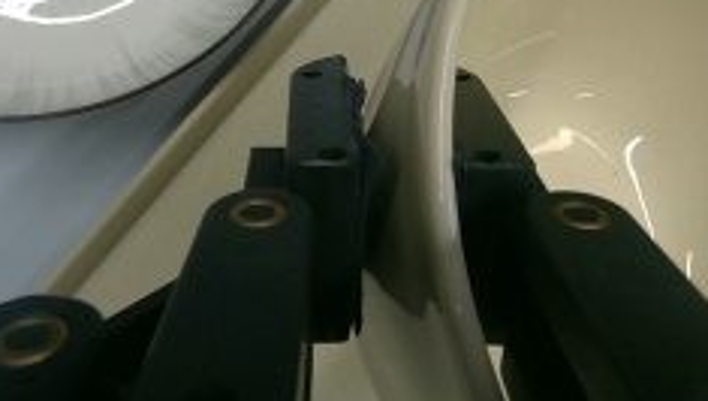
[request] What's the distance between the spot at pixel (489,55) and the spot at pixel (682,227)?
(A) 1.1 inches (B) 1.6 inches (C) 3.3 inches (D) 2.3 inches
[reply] D
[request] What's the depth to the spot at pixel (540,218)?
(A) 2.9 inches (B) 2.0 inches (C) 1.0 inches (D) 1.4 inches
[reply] A
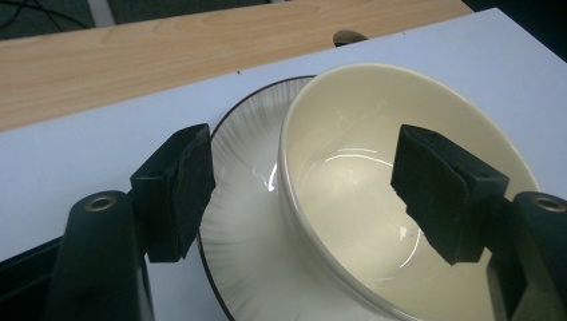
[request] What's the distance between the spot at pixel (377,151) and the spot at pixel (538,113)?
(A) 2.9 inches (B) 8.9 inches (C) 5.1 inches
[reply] B
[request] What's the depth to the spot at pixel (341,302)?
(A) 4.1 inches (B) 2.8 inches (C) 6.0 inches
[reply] C
